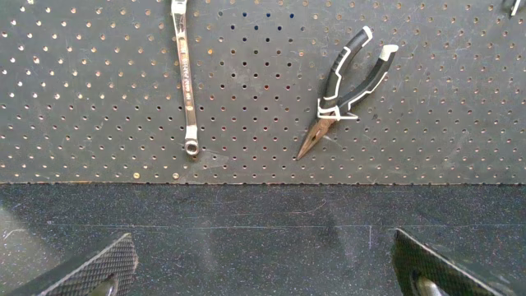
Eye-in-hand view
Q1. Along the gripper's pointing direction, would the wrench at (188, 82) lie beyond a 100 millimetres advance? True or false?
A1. True

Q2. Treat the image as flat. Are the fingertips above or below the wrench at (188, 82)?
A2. Below

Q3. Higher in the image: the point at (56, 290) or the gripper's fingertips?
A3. The gripper's fingertips

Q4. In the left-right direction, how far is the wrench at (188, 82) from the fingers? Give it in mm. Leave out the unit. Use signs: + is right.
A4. -94

